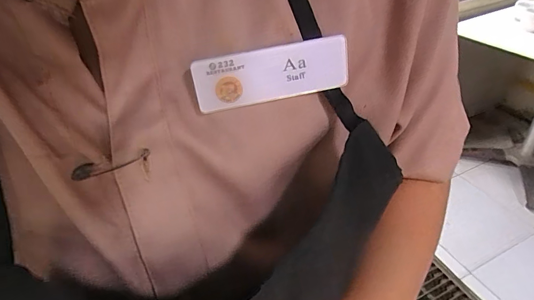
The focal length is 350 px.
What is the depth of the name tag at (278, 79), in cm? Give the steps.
Edge pixels: (194, 88), (347, 60)
Actual span ≈ 7.6 cm
Span in the image = √((347 - 194)² + (88 - 60)²) = 156 px
Distance from the camera = focal length × actual span / span in the image = 350 × 7.6 / 156 = 17.1 cm
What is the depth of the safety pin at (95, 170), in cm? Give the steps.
Edge pixels: (71, 175), (150, 152)
Actual span ≈ 3.9 cm
Span in the image = √((150 - 71)² + (175 - 152)²) = 82 px
Distance from the camera = focal length × actual span / span in the image = 350 × 3.9 / 82 = 16.6 cm
